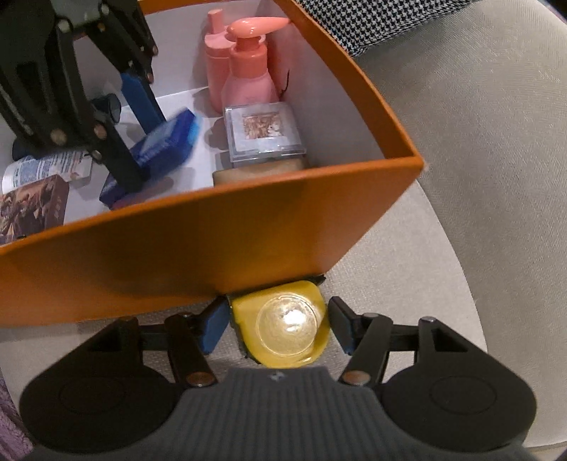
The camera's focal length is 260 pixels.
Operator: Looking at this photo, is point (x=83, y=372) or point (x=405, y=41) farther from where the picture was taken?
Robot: Between point (x=83, y=372) and point (x=405, y=41), the one lying at greater depth is point (x=405, y=41).
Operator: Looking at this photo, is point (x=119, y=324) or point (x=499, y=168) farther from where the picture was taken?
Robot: Between point (x=119, y=324) and point (x=499, y=168), the one lying at greater depth is point (x=499, y=168).
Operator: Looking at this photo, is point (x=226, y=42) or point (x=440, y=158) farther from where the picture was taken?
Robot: Between point (x=226, y=42) and point (x=440, y=158), the one lying at greater depth is point (x=440, y=158).
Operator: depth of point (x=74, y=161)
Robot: The camera is separated from point (x=74, y=161) by 7.1 inches.
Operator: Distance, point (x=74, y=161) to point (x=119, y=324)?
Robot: The actual distance between point (x=74, y=161) and point (x=119, y=324) is close to 7.8 inches.
